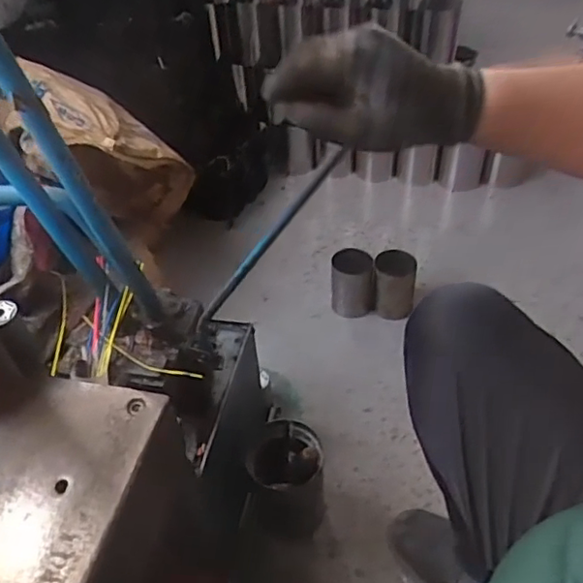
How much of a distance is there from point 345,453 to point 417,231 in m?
0.646

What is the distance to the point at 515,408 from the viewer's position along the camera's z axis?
580 millimetres

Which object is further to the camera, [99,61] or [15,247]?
[99,61]

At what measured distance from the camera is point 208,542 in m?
0.893

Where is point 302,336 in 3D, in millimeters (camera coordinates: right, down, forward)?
(24, 97, 1244)

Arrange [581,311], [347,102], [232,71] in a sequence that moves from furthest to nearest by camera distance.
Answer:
1. [232,71]
2. [581,311]
3. [347,102]

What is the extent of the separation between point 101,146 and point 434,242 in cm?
80.4

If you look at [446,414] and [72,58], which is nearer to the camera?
[446,414]

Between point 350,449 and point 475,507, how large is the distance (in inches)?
19.16

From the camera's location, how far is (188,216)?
1.532 metres

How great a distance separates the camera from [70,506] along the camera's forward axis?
1.741 feet

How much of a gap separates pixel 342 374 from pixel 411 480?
0.828ft

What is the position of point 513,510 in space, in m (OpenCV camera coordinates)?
(0.212, 0.209, 0.553)

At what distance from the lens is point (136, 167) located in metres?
1.118

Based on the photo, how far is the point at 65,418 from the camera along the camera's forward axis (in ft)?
1.960

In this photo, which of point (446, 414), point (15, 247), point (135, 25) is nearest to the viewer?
point (446, 414)

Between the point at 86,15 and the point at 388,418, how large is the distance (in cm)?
115.8

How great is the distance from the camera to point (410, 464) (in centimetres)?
102.0

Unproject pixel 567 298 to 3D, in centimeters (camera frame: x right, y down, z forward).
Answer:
(60.1, 1.6, 126.6)

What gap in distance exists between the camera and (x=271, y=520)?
94.0 centimetres

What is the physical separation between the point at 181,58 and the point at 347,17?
423mm

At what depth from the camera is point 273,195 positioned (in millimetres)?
1636

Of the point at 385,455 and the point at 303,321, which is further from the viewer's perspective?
the point at 303,321
